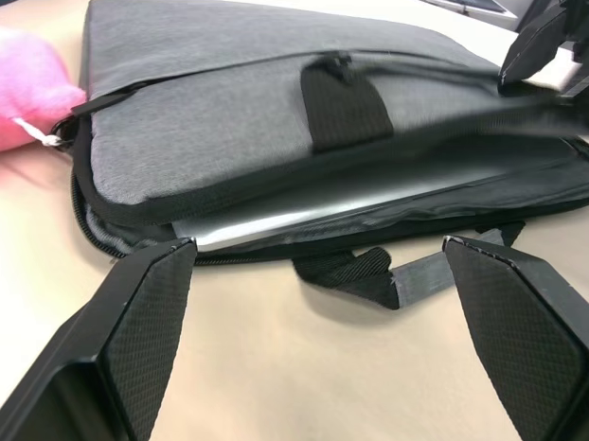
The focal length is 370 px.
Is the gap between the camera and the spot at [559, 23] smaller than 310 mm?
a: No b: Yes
b
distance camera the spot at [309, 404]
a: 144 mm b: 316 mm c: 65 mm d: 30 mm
a
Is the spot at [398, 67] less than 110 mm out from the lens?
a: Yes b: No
b
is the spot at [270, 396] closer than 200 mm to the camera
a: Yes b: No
a
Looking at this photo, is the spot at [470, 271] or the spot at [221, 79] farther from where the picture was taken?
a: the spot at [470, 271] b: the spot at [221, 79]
b
